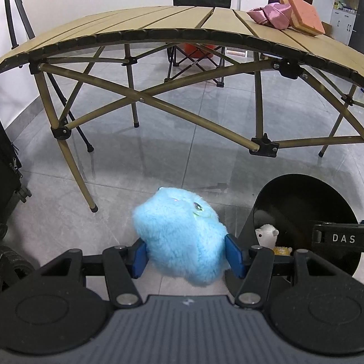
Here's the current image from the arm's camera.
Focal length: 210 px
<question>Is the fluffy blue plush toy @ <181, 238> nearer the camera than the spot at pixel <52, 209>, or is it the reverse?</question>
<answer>fluffy blue plush toy @ <181, 238></answer>
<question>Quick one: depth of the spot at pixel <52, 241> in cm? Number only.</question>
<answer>53.2</answer>
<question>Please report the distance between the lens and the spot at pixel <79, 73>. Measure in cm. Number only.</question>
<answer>26.3</answer>
